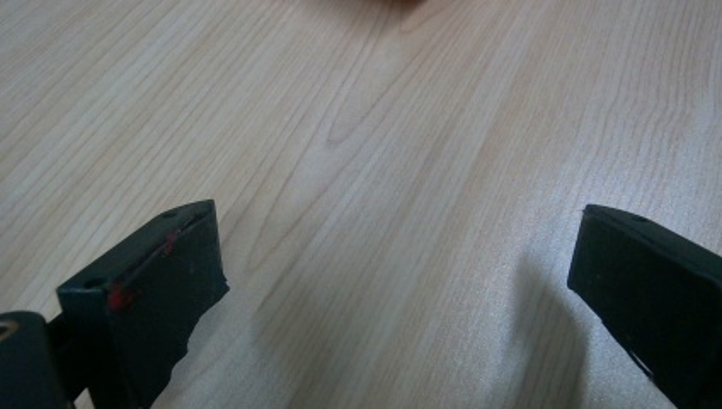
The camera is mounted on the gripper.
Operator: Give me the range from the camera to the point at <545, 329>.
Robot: 99 mm
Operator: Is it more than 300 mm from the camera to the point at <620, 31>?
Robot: no
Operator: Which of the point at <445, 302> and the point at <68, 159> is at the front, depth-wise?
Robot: the point at <445, 302>
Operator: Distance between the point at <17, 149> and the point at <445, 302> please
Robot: 172 mm
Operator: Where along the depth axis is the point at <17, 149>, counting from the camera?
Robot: 145 mm
